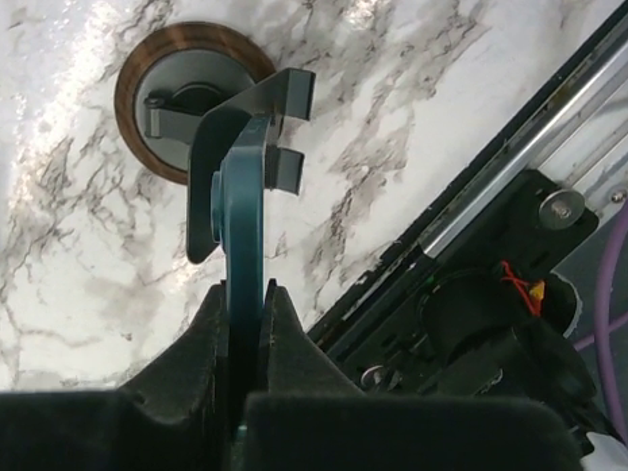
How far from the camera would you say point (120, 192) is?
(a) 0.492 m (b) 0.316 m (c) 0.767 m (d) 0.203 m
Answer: b
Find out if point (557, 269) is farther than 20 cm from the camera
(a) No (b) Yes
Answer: b
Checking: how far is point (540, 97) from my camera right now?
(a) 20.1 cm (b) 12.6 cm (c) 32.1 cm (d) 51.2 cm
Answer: c
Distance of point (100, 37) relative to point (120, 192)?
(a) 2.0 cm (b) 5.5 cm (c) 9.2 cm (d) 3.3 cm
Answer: c
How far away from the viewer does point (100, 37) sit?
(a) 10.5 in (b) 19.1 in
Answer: a
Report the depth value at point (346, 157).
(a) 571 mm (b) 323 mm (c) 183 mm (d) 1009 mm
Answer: b
